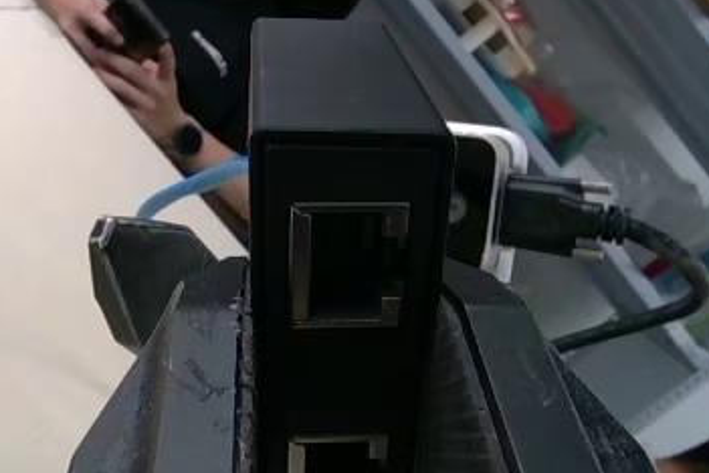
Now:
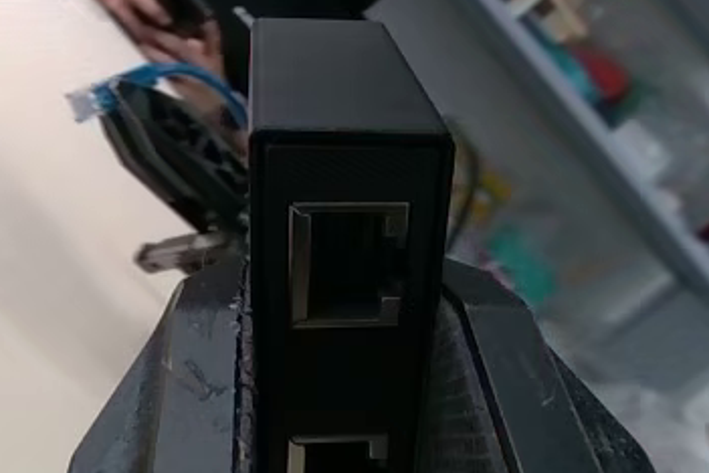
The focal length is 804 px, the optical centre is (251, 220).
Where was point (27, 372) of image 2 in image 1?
out of view
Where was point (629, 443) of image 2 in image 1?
on the gripper
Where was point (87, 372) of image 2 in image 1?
[29, 416]
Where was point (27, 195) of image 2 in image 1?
out of view
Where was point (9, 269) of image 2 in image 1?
out of view
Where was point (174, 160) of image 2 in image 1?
moved
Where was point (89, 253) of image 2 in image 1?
[34, 282]
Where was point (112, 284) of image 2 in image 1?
[58, 316]
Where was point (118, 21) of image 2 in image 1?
[70, 41]
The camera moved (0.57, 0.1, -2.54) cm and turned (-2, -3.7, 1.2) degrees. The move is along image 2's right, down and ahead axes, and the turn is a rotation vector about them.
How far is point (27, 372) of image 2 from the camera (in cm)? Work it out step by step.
Match in image 1: out of view, so can't triangulate
Depth ≈ 28.4 cm
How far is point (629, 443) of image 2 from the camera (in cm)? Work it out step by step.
Match in image 1: it moves with the camera, so can't triangulate
Depth ≈ 6.7 cm
